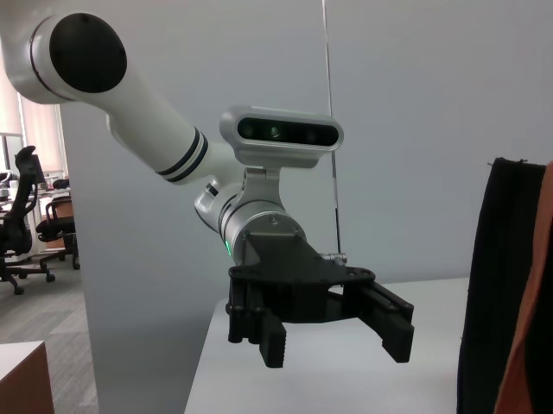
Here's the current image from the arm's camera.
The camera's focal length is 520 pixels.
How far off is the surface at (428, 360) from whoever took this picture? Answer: The camera is 523 mm from the surface at (428, 360).
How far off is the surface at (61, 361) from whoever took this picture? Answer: The camera is 2297 mm from the surface at (61, 361).
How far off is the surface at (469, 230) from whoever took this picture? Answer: The camera is 800 mm from the surface at (469, 230).
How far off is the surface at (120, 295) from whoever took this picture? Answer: The camera is 785 mm from the surface at (120, 295).
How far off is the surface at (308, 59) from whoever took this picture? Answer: The camera is 748 mm from the surface at (308, 59).
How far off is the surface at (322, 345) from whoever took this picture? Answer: The camera is 580 mm from the surface at (322, 345).
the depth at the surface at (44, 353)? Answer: About 1193 mm from the camera.
